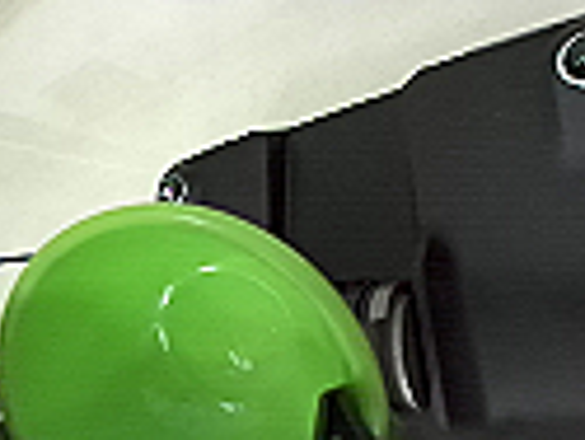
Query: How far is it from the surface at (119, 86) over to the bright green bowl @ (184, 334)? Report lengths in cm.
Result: 115.3 centimeters
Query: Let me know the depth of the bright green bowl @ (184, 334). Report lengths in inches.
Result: 6.4 inches
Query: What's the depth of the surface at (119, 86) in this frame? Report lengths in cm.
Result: 115.2 centimeters
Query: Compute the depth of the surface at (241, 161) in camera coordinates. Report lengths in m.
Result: 0.607 meters
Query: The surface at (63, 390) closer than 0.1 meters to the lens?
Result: no
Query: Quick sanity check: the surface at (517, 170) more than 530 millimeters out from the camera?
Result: no
